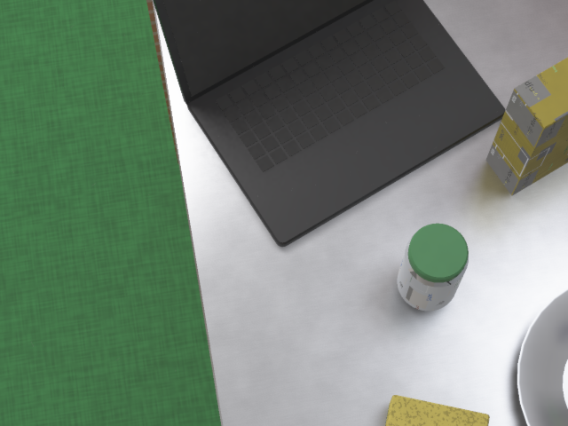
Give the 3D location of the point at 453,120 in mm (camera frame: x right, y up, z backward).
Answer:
(206, 112, -1536)

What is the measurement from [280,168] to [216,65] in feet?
0.479

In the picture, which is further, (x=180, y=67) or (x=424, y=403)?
(x=180, y=67)

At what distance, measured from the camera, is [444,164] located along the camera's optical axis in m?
1.528

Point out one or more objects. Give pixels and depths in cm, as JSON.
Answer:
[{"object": "laptop", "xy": [322, 98], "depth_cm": 154.5}]

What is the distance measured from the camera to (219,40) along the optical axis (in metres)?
1.487

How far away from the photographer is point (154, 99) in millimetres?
2415

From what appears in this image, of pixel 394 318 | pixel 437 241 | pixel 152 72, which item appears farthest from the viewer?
pixel 152 72

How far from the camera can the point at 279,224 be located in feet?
4.880

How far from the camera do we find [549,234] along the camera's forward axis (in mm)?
1498

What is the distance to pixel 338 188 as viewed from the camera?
1504 millimetres

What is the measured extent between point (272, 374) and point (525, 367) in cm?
28.4

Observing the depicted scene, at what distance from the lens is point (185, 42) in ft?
4.780

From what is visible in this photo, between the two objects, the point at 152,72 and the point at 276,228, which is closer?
the point at 276,228

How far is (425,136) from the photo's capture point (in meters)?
1.528

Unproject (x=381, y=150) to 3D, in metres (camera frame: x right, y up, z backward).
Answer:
(0.117, 0.075, -1.521)

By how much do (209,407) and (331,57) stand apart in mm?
857

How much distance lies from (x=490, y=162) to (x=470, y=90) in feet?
0.317
